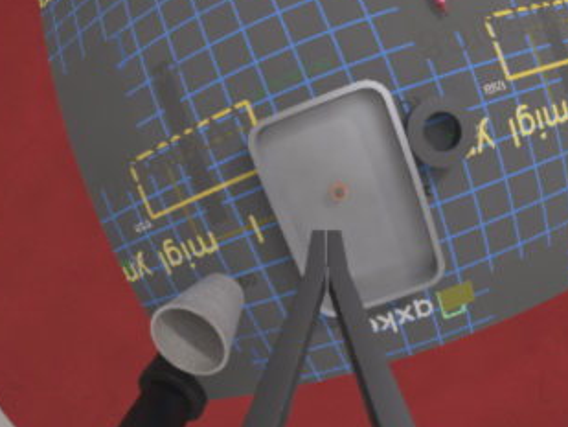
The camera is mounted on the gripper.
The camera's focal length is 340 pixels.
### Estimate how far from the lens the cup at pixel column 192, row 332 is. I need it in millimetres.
Looks like 291 mm.

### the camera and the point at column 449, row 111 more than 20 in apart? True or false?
False.

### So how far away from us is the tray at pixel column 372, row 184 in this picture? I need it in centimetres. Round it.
Close to 27 cm.

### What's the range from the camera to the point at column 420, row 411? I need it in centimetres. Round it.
The depth is 138 cm.

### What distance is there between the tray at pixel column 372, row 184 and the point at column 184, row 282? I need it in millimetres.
Best guess: 205 mm.

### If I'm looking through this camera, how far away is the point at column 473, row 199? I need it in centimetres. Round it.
25 cm or so.

